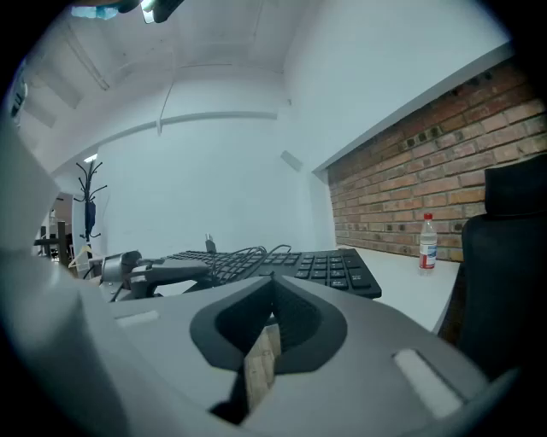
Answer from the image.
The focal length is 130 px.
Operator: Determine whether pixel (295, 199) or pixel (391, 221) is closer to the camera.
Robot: pixel (391, 221)
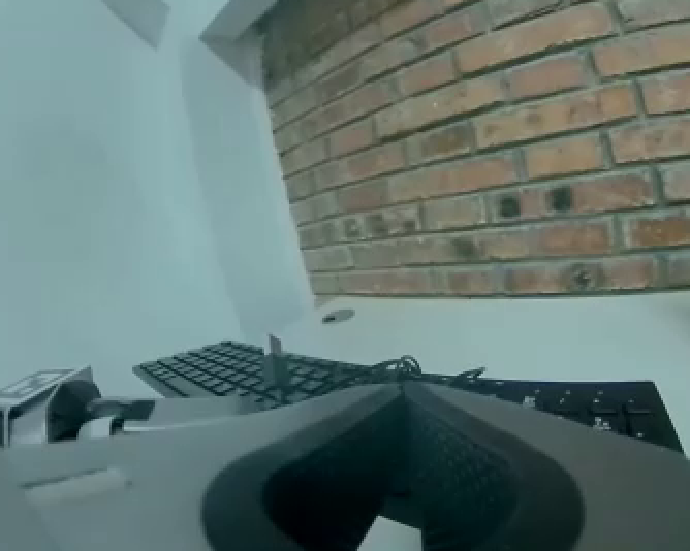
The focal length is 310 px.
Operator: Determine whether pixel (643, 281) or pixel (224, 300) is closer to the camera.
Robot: pixel (643, 281)
